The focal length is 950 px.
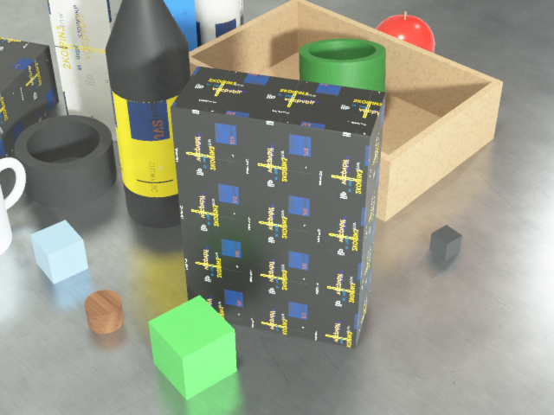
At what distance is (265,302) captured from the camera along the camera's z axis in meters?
0.82

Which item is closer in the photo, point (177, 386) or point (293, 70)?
point (177, 386)

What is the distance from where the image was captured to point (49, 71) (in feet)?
3.62

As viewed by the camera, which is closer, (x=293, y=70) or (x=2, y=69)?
(x=2, y=69)

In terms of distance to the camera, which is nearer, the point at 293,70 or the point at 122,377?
the point at 122,377

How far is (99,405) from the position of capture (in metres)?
0.78

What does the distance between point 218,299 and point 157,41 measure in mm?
235

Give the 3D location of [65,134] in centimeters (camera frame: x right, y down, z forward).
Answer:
(-23.1, -8.0, 103.1)

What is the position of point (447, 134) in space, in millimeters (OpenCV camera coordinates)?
(176, -76, 981)

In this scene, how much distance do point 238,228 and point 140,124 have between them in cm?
16.7

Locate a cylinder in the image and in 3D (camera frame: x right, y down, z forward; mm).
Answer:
(104, 311), at (-152, 92, 833)

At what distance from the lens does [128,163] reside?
91.7cm

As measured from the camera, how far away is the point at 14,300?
0.88 metres

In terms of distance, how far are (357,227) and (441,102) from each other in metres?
0.40

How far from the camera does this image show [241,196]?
0.75 metres

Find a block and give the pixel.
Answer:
[445,242]

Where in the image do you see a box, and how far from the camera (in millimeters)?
(279,200), 746 millimeters

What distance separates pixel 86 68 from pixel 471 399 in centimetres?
53.7

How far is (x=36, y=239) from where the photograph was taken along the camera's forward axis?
2.915 feet

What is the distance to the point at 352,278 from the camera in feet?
2.55
